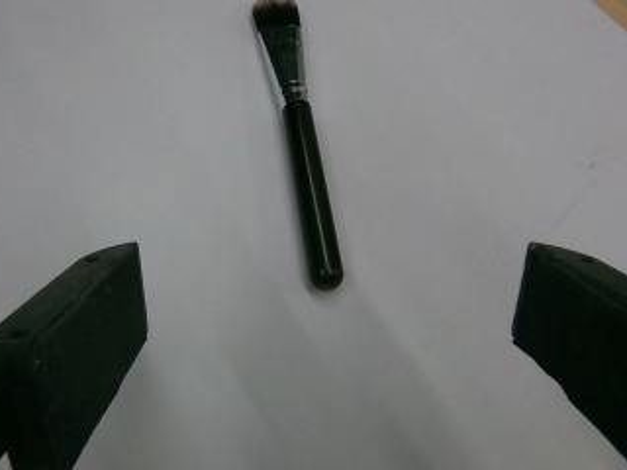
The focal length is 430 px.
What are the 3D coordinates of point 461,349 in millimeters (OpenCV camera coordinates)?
(50, 39, 146)

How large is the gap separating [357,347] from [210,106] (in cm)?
10.9

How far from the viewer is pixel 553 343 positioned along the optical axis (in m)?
0.082

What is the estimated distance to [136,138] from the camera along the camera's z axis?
0.156m

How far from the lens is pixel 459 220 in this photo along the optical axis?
6.68 inches

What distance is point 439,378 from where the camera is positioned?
140 millimetres

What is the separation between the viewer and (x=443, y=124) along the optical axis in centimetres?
19.1

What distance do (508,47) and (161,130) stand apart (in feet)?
0.589

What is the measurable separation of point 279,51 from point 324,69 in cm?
2.2

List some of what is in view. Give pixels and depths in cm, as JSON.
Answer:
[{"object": "brush", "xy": [308, 185], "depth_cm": 15.3}]

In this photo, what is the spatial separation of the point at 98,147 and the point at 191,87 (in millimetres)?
45

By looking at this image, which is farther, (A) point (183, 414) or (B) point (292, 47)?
(B) point (292, 47)

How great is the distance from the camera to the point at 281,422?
4.90 inches

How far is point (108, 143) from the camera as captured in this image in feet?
0.502

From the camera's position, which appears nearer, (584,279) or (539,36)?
(584,279)

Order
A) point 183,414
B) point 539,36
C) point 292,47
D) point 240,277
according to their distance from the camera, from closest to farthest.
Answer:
point 183,414, point 240,277, point 292,47, point 539,36

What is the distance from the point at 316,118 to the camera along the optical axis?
0.582 feet

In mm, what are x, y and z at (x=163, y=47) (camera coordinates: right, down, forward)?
(-64, -80, 178)
